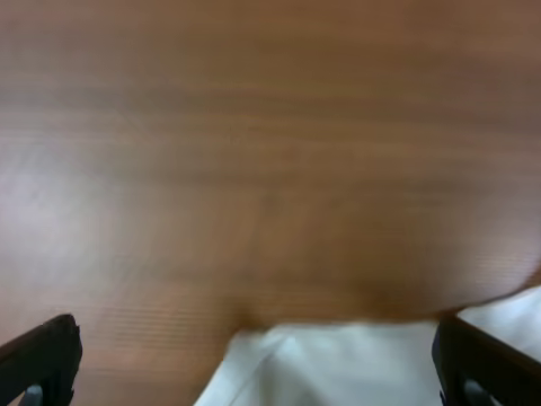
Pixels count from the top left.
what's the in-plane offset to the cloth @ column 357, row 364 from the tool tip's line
Right by 5 cm / down by 9 cm
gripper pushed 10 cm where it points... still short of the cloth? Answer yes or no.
No
